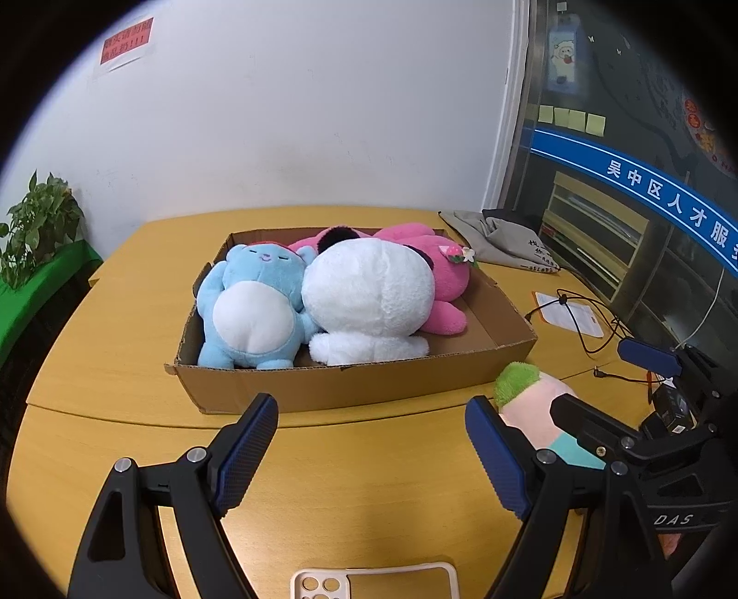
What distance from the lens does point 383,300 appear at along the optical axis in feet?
0.94

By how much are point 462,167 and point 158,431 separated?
3.661ft

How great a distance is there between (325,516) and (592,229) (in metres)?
0.98

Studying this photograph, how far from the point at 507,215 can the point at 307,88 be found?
784 millimetres

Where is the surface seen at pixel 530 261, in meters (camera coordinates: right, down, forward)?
(0.452, -0.162, 0.697)

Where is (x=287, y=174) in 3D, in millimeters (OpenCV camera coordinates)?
(-267, -465, 799)

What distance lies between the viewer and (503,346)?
1.058 feet

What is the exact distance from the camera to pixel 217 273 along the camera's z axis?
1.077ft

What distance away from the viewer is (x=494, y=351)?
32.2cm

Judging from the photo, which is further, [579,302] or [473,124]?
[473,124]

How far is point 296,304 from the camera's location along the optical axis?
348mm

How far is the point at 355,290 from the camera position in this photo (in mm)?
285

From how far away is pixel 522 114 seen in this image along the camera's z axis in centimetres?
74.1

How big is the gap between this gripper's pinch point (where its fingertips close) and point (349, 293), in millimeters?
169

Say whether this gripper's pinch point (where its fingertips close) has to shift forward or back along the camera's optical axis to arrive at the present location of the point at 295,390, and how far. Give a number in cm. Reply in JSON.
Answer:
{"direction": "forward", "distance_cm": 15.1}

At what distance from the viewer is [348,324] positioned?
0.982ft

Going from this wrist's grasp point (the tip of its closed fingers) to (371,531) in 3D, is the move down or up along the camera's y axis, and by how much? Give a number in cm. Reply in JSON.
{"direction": "down", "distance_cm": 17.0}

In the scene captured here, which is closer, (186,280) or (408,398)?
(408,398)

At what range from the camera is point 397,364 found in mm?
285

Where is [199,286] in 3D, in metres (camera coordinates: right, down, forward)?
(-0.230, -0.043, 0.329)

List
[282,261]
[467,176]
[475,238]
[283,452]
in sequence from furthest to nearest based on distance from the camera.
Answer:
[467,176] > [475,238] > [282,261] > [283,452]

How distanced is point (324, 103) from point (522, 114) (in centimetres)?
72.5

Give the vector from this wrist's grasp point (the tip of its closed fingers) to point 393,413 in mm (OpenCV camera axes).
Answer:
(28, 80, 198)

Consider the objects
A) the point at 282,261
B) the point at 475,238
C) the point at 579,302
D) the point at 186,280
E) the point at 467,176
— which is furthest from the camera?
the point at 467,176

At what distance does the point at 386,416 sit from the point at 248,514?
19.6 cm

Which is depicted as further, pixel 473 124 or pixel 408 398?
pixel 473 124

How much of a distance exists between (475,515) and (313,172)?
0.94m
